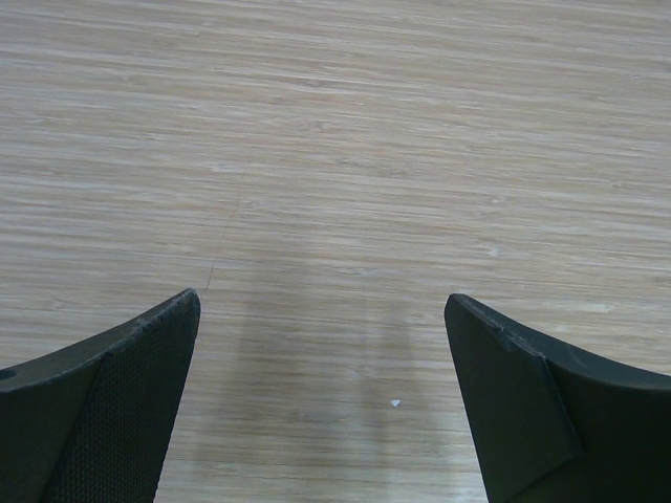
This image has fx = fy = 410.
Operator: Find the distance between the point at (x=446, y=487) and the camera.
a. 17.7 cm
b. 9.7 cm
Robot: a. 17.7 cm
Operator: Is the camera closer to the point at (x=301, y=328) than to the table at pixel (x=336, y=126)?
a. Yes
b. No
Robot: a. Yes
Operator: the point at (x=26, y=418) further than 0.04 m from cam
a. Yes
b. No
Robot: a. Yes
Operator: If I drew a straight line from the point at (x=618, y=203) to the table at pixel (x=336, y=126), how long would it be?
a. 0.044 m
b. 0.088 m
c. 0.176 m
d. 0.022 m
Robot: c. 0.176 m
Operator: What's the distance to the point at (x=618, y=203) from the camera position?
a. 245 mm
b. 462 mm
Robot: a. 245 mm
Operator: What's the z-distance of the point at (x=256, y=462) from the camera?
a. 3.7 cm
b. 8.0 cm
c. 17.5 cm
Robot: c. 17.5 cm
